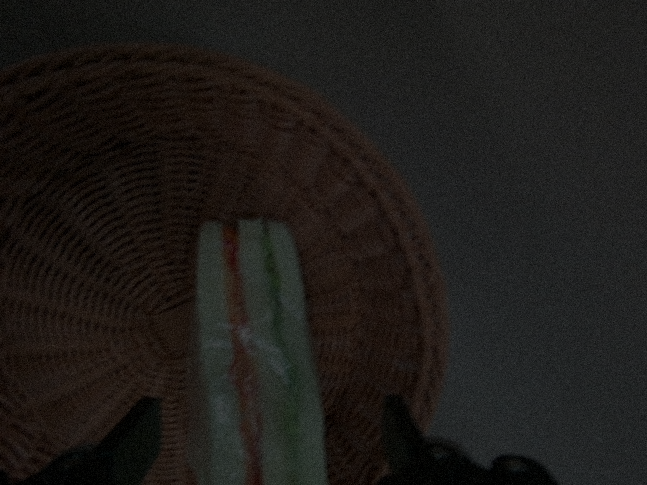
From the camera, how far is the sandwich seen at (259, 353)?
17.1 centimeters
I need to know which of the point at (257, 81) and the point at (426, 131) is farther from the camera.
the point at (426, 131)
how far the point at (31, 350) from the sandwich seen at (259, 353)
15.1 centimeters
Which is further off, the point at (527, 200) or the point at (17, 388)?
the point at (527, 200)
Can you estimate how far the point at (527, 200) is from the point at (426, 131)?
8.5 centimeters
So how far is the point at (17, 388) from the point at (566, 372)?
35.9 centimeters
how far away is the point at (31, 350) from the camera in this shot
22.5 centimeters
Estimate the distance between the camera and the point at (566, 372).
28.5 centimeters
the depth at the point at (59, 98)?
18.4 centimeters
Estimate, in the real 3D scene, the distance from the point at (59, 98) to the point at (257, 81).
9.4 centimeters
